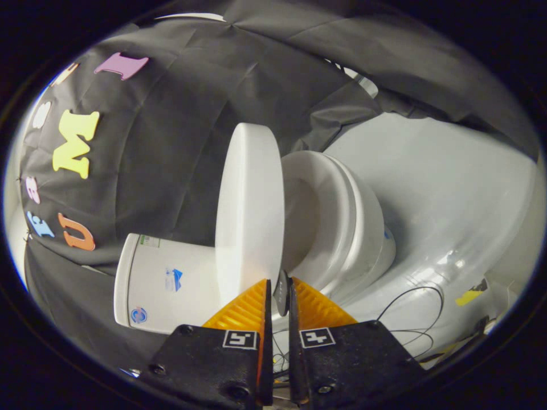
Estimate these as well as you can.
- Which sits closer to the camera, point [221, 151] or point [372, 154], in this frame?
- Point [372, 154].
- Which sits closer to the camera, point [194, 238] or the toilet tank at [162, 285], in this frame?
- The toilet tank at [162, 285].
- Which sits closer to the camera, point [421, 138] or point [131, 214], in this frame?
- Point [421, 138].
- Which sits closer to the camera, point [427, 236] or point [200, 79], in this frame?
- Point [427, 236].
- Please estimate how far point [194, 238] lies from the toilet tank at [162, 285].
- 821 millimeters.
